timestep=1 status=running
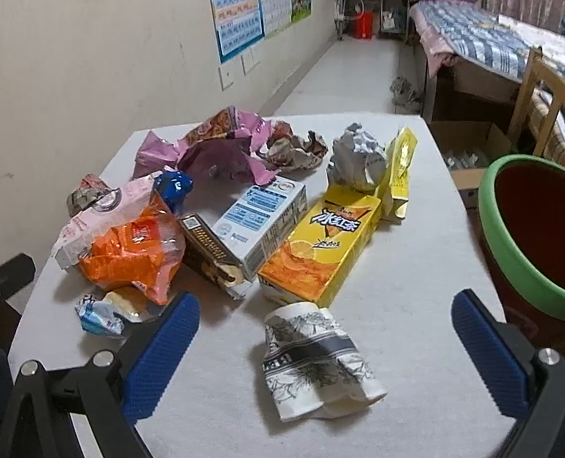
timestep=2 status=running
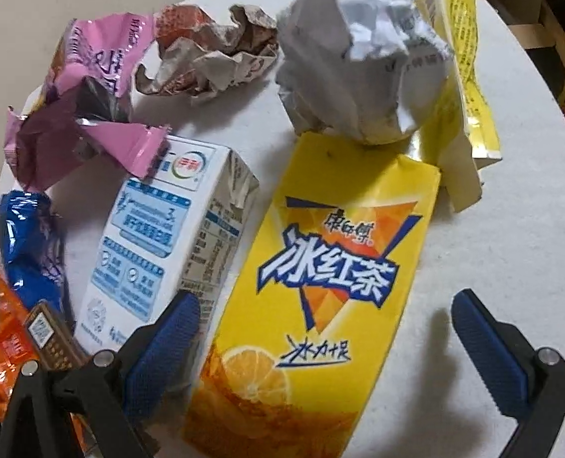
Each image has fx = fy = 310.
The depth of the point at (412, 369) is 11.3 cm.
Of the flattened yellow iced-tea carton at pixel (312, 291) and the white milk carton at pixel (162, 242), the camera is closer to the flattened yellow iced-tea carton.
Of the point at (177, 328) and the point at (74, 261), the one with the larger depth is the point at (74, 261).
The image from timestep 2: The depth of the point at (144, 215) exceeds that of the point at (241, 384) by 2.9 cm.
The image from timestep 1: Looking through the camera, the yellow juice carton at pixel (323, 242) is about 26.3 cm away.
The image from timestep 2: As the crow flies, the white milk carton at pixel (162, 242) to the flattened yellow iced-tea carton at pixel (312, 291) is 6.3 cm.
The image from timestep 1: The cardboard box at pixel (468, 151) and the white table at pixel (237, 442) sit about 99.7 cm from each other.
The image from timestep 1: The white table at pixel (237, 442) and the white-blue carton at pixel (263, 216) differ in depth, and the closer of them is the white table.
